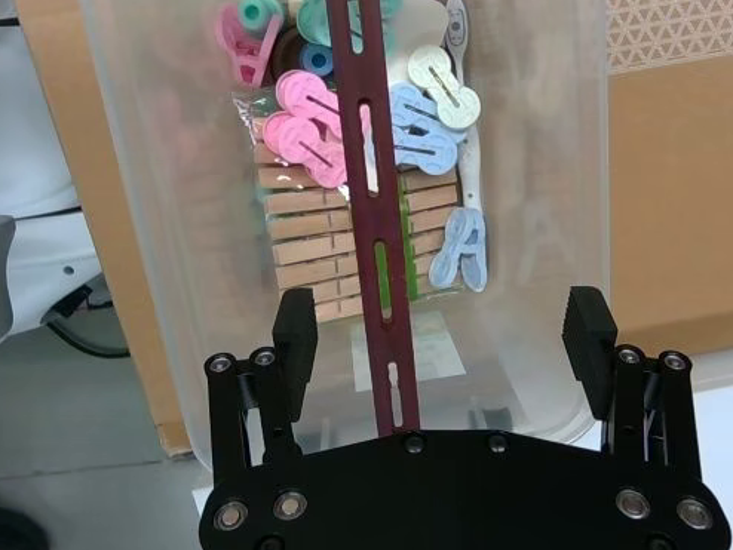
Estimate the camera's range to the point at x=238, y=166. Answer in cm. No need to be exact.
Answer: 36 centimeters.
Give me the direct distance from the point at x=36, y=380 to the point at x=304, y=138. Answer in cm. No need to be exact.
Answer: 87 centimeters.
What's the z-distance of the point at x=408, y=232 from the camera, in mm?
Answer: 370 millimeters.
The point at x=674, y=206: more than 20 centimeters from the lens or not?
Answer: Yes.
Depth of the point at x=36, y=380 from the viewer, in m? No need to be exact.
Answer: 0.99 meters.
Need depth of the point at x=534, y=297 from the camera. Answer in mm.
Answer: 405 millimeters.
